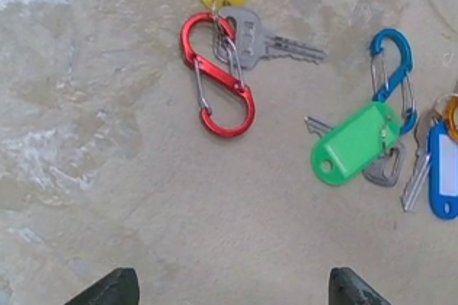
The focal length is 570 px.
For a narrow frame that holds only half the photo, right or left, which half should go in so the green-tagged key at column 367, row 132 is excluded?
=> Left.
Suppose the red clip at column 202, row 66 and the green-tagged key at column 367, row 132 trade spots. Would the red clip at column 202, row 66 then be the one farther left in the image?
=> No.
If the photo is rotated 90 degrees clockwise, which ends up farther left: the red clip at column 202, row 66 or the green-tagged key at column 367, row 132?
=> The green-tagged key.
If pixels are streamed from the bottom row upward, does the red clip at column 202, row 66 arrive before the green-tagged key at column 367, row 132?
=> No.
